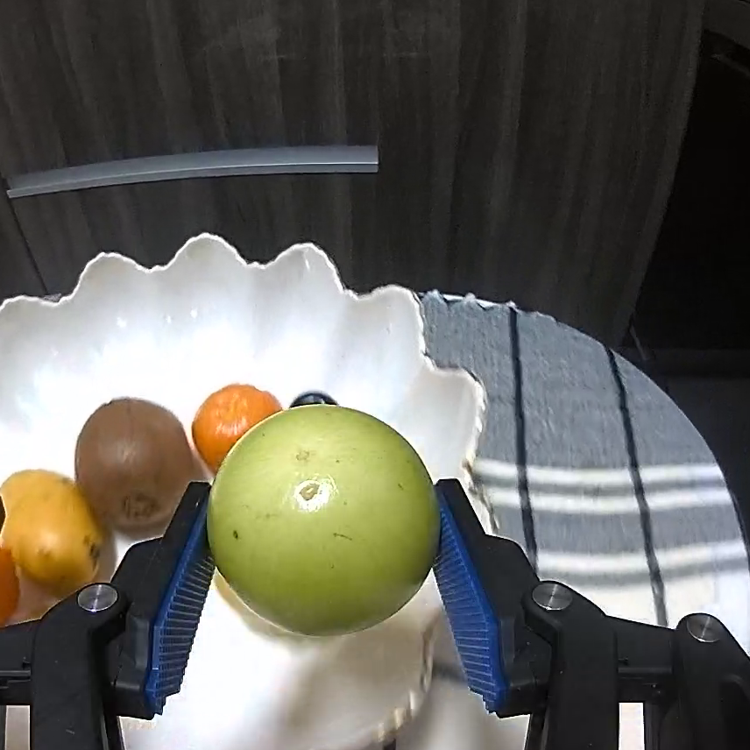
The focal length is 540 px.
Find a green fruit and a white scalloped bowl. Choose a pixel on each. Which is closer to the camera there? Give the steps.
Green fruit: at (321, 509), depth ≈ 8.8 cm
White scalloped bowl: at (267, 704), depth ≈ 17.5 cm
Compare the depths: 8.8 < 17.5
Closer: green fruit
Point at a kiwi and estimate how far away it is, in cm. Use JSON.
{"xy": [136, 462], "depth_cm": 21.4}
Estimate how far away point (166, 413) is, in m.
0.24
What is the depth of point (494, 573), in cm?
8.2
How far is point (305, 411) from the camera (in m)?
0.10
